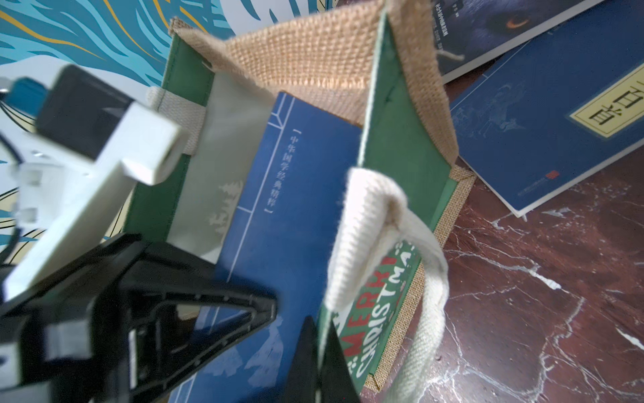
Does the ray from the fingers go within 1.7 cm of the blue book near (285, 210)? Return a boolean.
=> false
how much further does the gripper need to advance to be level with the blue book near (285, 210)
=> 50 mm.
